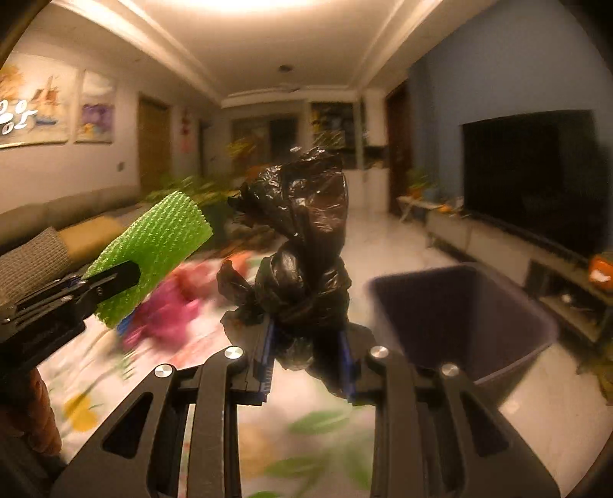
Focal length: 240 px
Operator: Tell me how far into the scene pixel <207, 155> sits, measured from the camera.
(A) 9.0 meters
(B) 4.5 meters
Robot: B
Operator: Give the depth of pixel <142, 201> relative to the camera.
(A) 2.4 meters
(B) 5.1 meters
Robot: A
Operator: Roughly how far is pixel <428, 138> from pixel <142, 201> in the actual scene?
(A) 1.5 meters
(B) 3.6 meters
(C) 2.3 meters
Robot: B
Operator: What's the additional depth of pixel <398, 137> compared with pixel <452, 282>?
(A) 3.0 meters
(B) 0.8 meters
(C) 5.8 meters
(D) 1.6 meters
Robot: A
